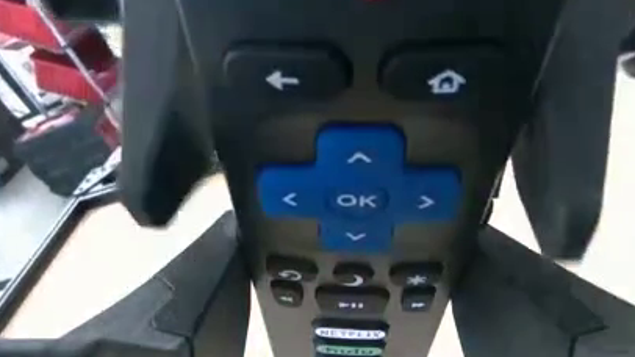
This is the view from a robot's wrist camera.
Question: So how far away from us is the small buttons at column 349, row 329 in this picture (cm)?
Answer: 10.8 centimeters

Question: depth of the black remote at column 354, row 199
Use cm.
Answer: 7.6 centimeters

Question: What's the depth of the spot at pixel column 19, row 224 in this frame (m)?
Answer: 2.620 meters

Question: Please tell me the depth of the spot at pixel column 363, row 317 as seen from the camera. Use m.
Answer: 0.103 meters

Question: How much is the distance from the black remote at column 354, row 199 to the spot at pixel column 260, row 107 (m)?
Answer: 0.020 meters

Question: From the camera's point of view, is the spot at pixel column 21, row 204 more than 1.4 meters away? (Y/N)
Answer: Y

